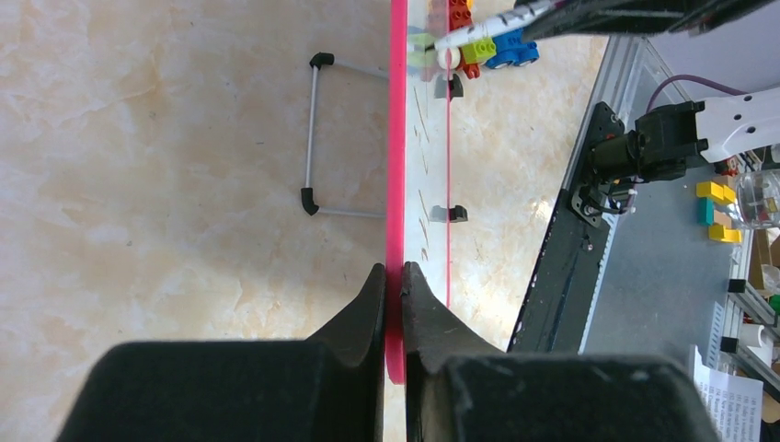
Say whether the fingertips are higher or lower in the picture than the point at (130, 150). lower
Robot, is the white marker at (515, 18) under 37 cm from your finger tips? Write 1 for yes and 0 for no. 1
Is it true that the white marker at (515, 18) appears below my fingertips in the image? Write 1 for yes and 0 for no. 0
